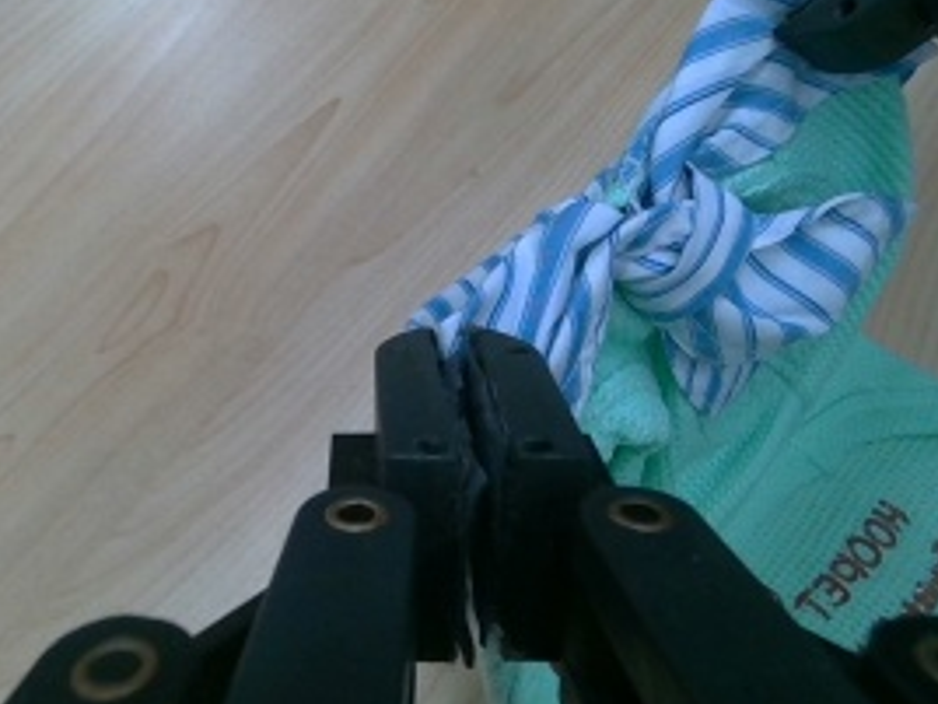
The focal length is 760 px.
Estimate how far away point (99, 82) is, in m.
0.305
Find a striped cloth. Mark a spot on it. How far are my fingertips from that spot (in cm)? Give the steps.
Where the fingertips would meet: at (436, 401), depth ~ 11.4 cm
Striped cloth: at (740, 278), depth ~ 11.9 cm
Forward = object depth - fingertip depth = 11.9 - 11.4 = 0.5 cm
Right of the fingertips ~ 4.9 cm
Down from the fingertips ~ -1.9 cm
Total distance = sqrt(forward**2 + right**2 + down**2) = sqrt(0.5**2 + 4.9**2 + (-1.9)**2) = 5.3 cm
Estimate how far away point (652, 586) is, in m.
0.060
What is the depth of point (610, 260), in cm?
10.8
